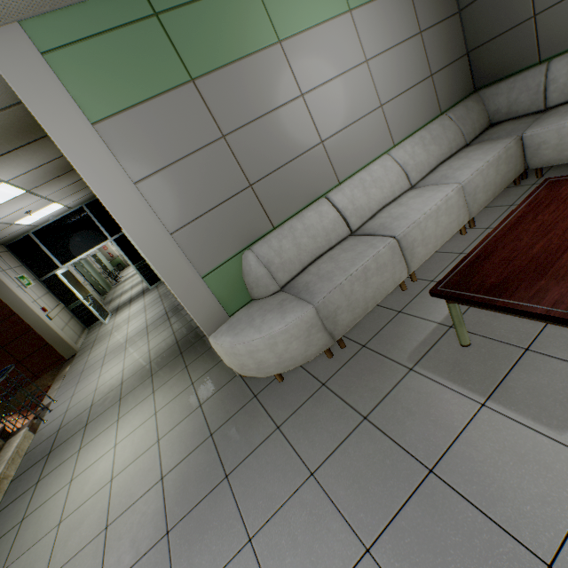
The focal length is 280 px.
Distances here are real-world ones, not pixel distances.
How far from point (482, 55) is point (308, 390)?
497 cm

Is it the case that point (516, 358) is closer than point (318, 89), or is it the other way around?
point (516, 358)

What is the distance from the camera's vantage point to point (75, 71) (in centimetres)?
214

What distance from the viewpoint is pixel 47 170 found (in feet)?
15.5

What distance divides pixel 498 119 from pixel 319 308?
3.91 meters

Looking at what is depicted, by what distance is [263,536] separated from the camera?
1654mm

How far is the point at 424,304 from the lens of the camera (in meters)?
2.60

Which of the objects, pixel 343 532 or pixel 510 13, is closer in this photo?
pixel 343 532

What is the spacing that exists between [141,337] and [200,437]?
3972 millimetres

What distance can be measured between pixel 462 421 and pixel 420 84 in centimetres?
401

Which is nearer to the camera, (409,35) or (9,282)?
(409,35)

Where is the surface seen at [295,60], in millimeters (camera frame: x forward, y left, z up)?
(2885, -113, 2267)

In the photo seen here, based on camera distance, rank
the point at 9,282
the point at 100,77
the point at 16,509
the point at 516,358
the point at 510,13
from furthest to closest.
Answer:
the point at 9,282, the point at 510,13, the point at 16,509, the point at 100,77, the point at 516,358

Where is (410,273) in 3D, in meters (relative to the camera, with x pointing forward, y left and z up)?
(2.87, -1.28, 0.10)

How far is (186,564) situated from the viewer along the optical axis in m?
1.73

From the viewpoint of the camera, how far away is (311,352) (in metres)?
2.47

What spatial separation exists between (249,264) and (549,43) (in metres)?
4.39

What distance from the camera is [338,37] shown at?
3062 mm

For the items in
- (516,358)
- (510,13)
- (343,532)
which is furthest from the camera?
(510,13)

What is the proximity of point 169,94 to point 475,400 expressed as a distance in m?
3.24

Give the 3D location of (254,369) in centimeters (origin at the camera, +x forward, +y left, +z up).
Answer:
(257, 27, -78)

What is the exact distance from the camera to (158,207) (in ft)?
8.30

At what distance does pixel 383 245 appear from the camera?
2650mm
